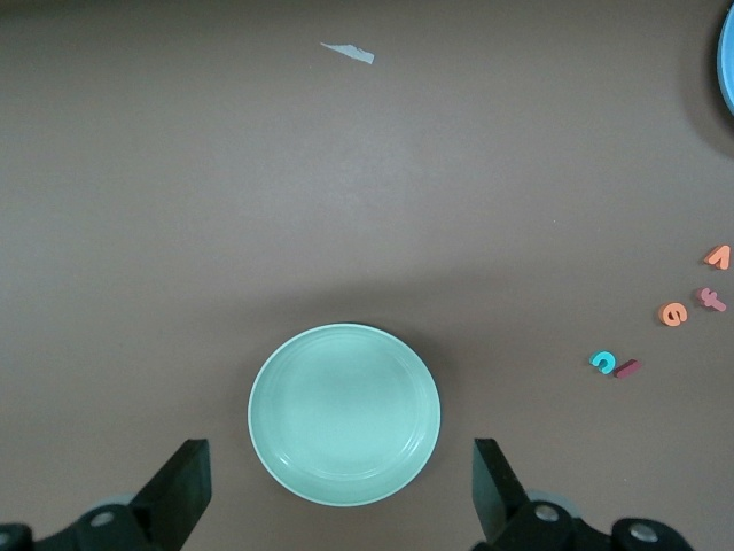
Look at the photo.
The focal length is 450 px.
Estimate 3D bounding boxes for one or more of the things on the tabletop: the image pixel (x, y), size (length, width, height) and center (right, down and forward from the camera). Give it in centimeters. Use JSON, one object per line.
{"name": "mint green plate", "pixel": [341, 414], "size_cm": [19.2, 18.9, 2.2], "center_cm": [-2.3, 14.6, 46.8]}

